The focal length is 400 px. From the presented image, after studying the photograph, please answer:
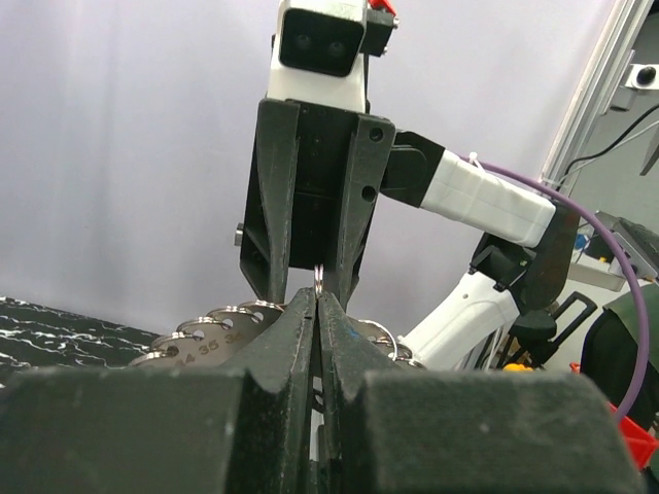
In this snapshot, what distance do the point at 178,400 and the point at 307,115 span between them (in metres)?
0.21

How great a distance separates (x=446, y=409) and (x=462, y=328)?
0.47 meters

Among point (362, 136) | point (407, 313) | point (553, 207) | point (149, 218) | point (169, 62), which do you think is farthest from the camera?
point (407, 313)

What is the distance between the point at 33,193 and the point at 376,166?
68.8 centimetres

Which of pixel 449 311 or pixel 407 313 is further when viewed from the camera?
pixel 407 313

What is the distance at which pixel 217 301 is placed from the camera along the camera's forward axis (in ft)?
2.40

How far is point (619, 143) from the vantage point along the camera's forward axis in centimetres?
65.4

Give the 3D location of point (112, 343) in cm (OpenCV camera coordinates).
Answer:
(-34.4, 15.3, 65.8)

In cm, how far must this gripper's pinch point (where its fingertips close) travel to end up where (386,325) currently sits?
64.4

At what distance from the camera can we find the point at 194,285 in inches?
28.46

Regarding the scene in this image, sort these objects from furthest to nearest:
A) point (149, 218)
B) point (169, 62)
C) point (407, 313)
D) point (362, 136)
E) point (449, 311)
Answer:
point (407, 313), point (149, 218), point (169, 62), point (449, 311), point (362, 136)

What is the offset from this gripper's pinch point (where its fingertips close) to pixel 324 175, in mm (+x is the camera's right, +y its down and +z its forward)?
(4, -62, 88)

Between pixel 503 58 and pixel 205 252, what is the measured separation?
0.59m

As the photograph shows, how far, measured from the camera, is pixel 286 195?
20.9 cm

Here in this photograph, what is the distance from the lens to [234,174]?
0.66 m

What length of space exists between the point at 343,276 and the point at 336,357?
115 millimetres

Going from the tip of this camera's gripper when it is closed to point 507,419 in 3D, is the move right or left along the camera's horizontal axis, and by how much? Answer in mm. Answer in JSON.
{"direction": "right", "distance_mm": 16}

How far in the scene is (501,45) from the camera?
63.9cm

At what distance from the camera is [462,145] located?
68.4 cm

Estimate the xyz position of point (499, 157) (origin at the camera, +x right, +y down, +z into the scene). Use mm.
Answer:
(307, -159, 692)

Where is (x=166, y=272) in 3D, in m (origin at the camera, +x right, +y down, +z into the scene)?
(-0.277, 0.039, 0.715)

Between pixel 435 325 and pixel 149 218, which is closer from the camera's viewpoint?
pixel 435 325

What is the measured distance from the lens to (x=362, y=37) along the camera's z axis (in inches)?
8.22

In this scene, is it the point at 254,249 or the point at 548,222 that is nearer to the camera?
the point at 254,249

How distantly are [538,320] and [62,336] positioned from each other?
1.65 meters

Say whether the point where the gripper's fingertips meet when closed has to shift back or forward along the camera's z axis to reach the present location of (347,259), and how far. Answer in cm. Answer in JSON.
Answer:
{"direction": "forward", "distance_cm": 5.2}

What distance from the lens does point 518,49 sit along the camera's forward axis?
0.64 m
